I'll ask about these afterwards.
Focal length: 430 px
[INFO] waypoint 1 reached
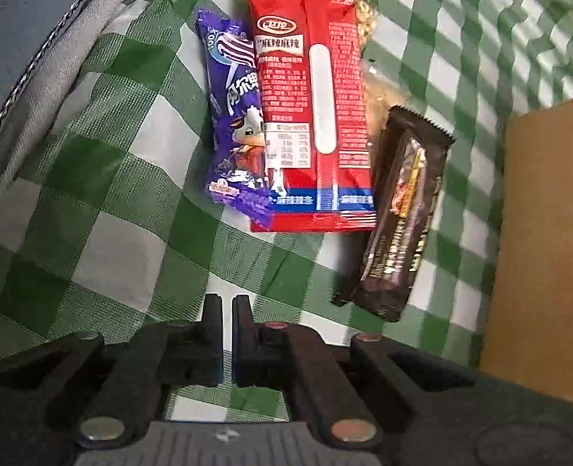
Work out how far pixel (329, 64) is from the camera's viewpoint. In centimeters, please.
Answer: 21.6
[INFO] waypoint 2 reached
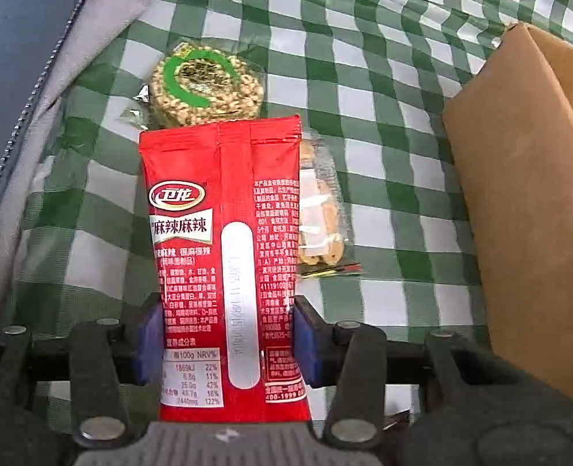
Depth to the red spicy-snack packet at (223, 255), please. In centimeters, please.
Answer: 13.8
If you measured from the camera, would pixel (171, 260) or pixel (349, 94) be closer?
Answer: pixel (171, 260)
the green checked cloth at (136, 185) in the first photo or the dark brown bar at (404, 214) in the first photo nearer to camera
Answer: green checked cloth
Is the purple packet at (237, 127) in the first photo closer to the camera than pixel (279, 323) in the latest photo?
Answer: no
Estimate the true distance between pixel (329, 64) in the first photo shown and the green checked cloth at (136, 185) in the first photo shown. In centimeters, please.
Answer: 12.1
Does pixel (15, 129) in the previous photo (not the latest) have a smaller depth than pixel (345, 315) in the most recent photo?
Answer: yes
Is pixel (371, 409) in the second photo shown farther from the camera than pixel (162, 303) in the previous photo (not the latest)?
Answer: no
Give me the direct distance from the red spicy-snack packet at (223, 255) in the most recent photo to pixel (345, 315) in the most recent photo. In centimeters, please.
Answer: 14.7
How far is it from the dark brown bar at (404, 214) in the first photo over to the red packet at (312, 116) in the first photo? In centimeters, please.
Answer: 7.6
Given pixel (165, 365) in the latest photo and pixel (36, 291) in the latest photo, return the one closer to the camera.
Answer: pixel (165, 365) in the latest photo
